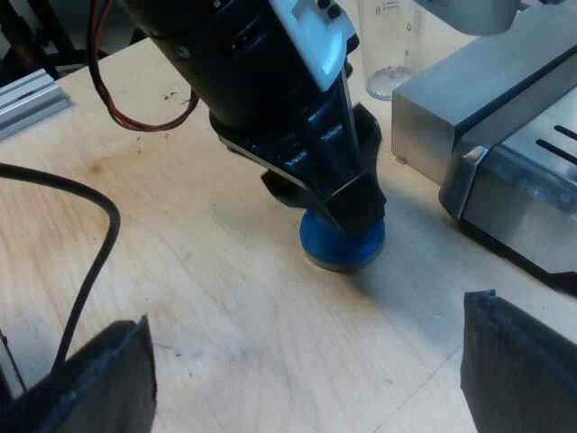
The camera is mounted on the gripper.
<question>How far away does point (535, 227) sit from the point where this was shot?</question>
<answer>0.275 m</answer>
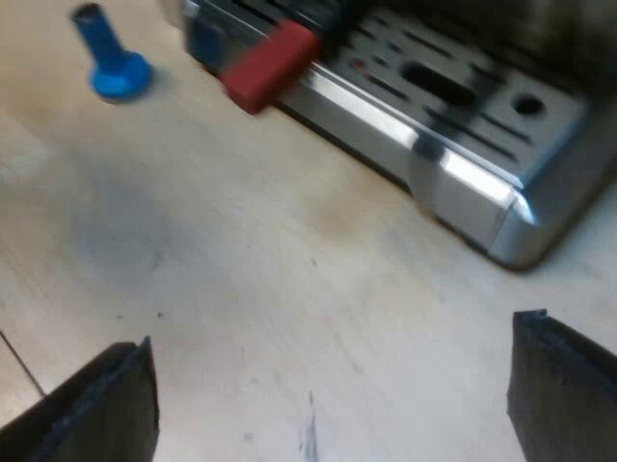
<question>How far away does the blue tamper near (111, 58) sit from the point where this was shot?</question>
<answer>0.466 m</answer>
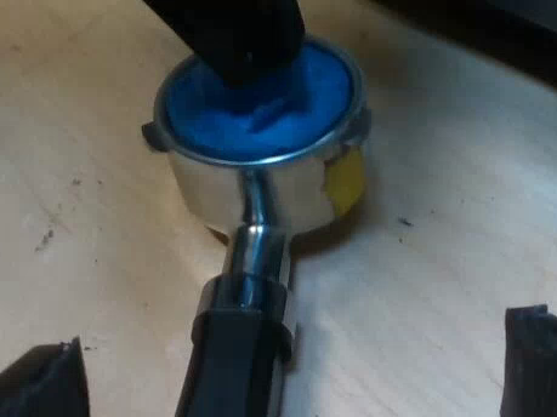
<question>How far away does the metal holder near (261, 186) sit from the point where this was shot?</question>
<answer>0.192 m</answer>
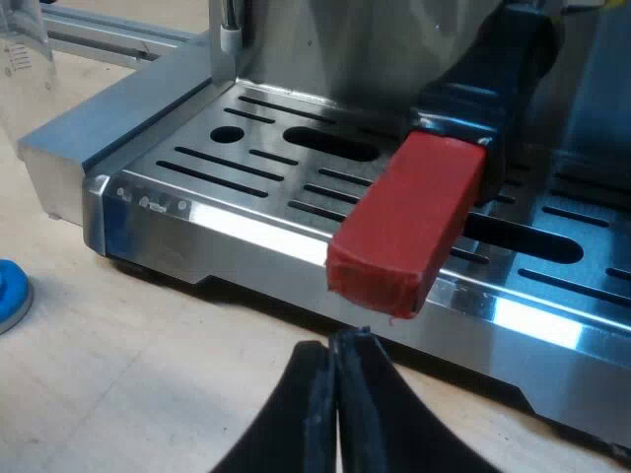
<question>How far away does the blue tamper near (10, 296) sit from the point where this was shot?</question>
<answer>0.304 m</answer>
